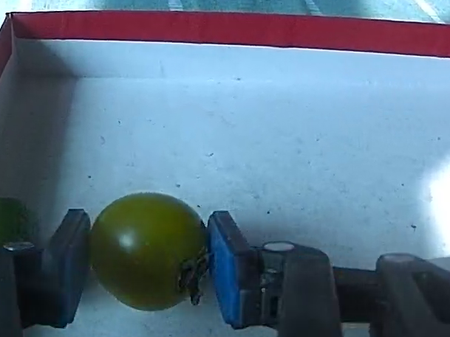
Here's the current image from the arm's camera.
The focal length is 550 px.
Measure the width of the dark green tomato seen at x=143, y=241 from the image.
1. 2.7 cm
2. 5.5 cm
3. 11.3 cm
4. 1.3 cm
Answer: 1.
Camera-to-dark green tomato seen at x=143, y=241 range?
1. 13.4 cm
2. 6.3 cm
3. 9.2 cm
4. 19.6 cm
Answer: 1.
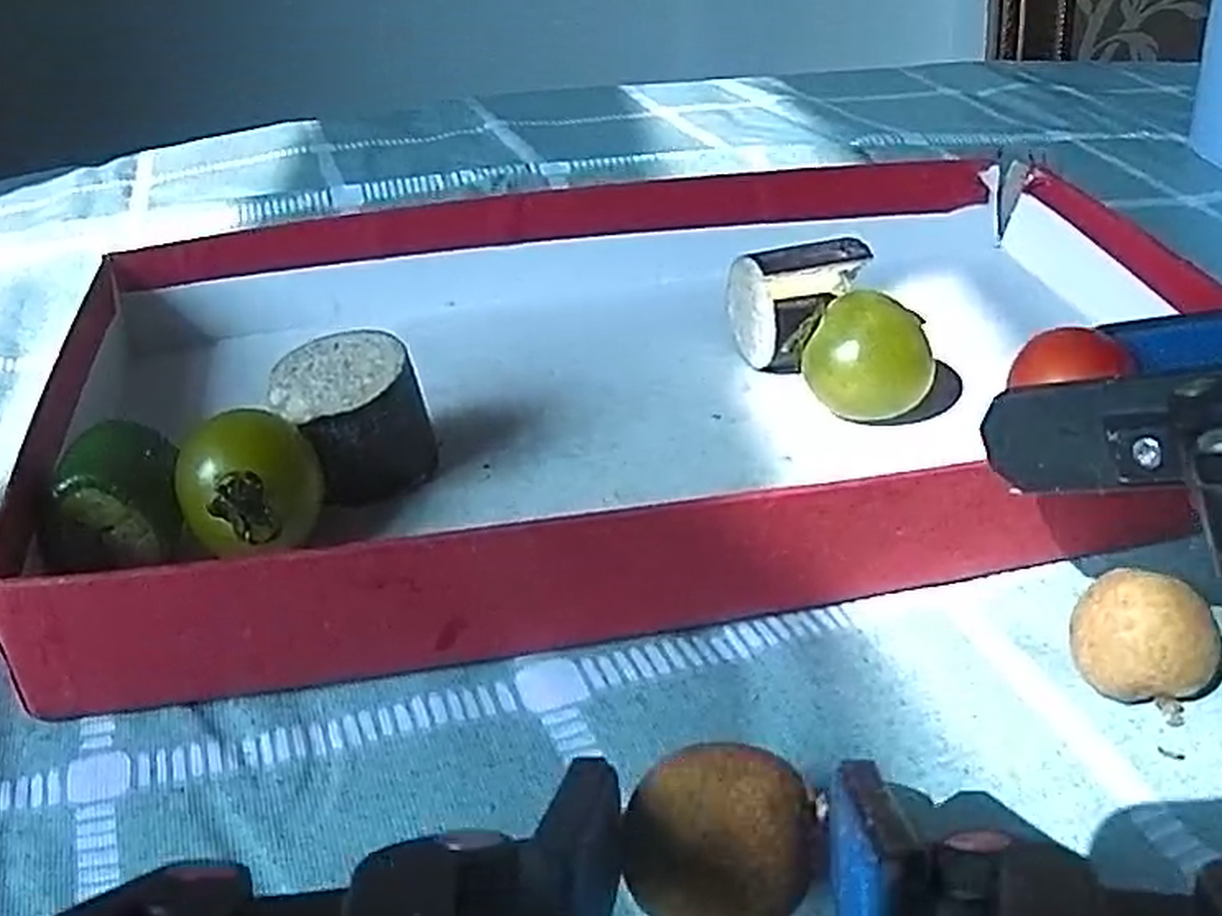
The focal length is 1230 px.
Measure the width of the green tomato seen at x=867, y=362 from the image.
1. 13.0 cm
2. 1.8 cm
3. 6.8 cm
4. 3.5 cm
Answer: 4.
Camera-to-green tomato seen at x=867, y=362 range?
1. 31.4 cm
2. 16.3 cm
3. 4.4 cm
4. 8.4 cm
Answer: 1.
